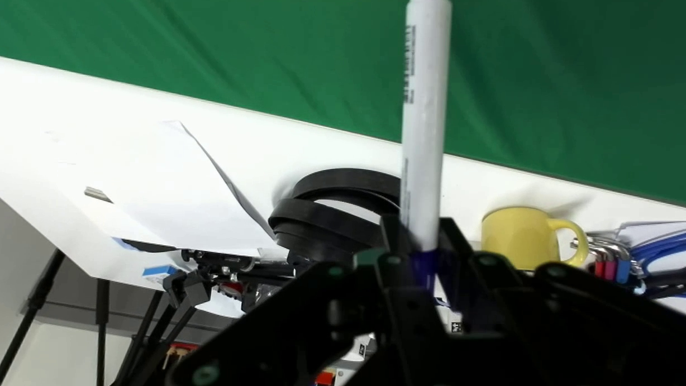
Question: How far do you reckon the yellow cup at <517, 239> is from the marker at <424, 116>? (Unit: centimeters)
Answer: 36.7

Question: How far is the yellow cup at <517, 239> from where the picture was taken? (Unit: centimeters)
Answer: 45.4

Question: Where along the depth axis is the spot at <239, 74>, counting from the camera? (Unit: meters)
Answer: 0.344

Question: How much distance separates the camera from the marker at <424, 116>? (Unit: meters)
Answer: 0.137

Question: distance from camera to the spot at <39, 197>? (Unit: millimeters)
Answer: 688

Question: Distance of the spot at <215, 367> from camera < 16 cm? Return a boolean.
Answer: true

